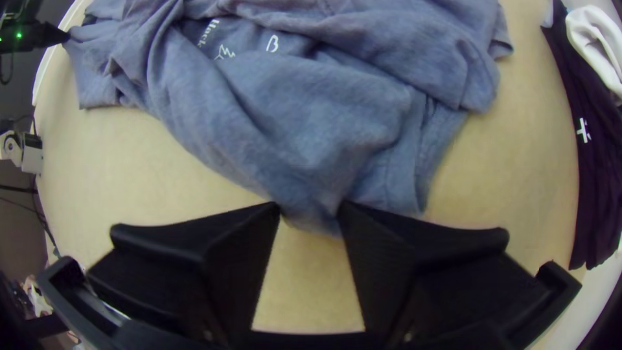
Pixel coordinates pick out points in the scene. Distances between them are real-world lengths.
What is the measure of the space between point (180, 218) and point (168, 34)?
0.134m

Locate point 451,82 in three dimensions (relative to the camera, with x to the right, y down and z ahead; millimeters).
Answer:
(83, -39, 110)

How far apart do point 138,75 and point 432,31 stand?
206 mm

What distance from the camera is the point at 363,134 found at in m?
0.104

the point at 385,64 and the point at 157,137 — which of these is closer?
the point at 385,64

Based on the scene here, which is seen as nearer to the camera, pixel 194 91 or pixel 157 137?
pixel 194 91

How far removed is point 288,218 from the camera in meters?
0.111

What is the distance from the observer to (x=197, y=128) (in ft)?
0.353

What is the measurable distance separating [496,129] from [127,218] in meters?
0.305

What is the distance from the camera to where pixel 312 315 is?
0.115m

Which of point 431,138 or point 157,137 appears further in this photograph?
point 157,137

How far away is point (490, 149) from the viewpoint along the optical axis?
0.119 meters

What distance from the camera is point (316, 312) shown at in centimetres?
11.5

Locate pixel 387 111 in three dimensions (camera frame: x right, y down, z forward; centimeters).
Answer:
(3.8, -1.9, 10.6)

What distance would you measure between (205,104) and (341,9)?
10.4 cm

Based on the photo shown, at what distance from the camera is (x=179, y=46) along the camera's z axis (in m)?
0.121

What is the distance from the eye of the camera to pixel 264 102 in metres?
0.109

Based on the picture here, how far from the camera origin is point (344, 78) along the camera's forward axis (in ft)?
0.353

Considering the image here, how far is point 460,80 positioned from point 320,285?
0.152 m

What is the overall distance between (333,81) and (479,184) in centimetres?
11.6

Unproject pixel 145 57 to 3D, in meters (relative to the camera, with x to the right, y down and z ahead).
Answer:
(-0.123, -0.068, 0.120)
